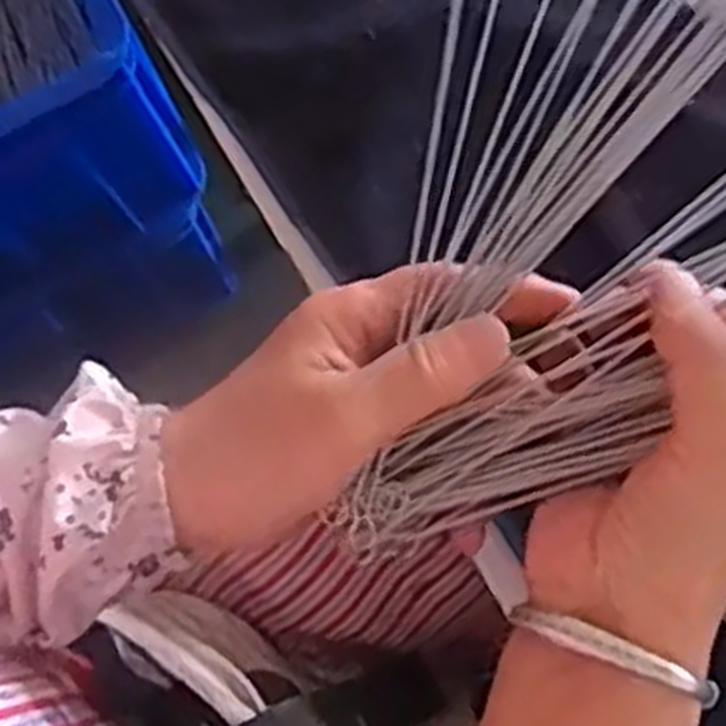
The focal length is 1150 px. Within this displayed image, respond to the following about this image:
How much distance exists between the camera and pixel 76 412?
14.24 inches

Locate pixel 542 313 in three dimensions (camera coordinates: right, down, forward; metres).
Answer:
(0.058, -0.016, 0.368)

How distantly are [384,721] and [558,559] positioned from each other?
0.516 feet

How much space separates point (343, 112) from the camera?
0.470 metres

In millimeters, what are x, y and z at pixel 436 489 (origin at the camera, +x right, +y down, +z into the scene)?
(24, 39, 369)

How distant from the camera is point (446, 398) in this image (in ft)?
1.162

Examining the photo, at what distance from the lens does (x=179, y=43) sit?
49.0cm

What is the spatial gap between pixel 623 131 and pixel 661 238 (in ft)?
0.123

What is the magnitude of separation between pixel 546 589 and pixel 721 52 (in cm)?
17.0

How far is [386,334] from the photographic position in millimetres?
363

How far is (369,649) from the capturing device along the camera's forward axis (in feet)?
1.633

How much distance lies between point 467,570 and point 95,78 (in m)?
0.385

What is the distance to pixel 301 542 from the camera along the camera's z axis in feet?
1.613

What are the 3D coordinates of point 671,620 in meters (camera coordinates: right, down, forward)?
(0.087, 0.071, 0.329)

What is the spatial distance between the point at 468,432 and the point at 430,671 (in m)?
0.175

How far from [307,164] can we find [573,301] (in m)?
0.154

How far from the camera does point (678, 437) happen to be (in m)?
0.332

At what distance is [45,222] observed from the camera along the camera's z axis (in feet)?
2.904
